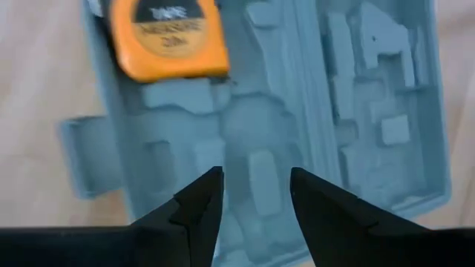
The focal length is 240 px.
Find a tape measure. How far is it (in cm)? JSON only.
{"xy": [167, 30], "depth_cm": 13.1}
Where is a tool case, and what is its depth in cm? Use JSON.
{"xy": [325, 106], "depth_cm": 17.0}
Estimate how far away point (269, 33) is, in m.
0.156
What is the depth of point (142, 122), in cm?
14.3
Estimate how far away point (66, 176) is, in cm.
14.4
